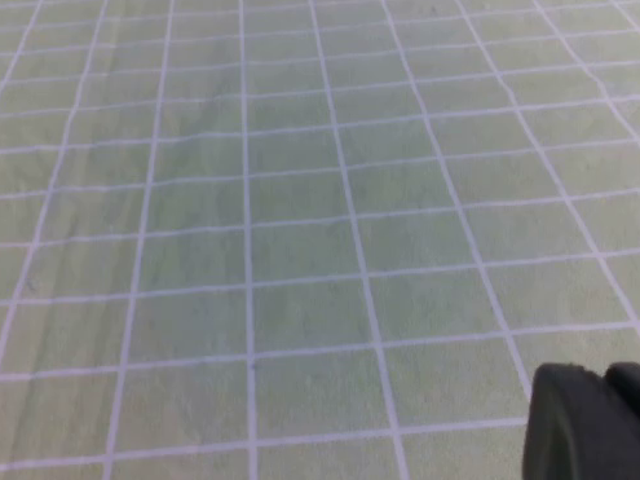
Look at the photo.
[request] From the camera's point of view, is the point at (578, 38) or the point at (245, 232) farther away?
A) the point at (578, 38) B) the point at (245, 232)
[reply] A) the point at (578, 38)
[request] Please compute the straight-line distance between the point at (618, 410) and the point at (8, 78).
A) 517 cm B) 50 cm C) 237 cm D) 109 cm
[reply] B) 50 cm
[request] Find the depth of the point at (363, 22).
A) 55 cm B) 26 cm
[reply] A) 55 cm
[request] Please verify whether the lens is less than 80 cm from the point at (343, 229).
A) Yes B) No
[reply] A) Yes
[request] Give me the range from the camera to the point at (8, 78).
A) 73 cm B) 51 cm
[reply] B) 51 cm
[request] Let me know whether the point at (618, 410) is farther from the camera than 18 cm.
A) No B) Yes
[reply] A) No
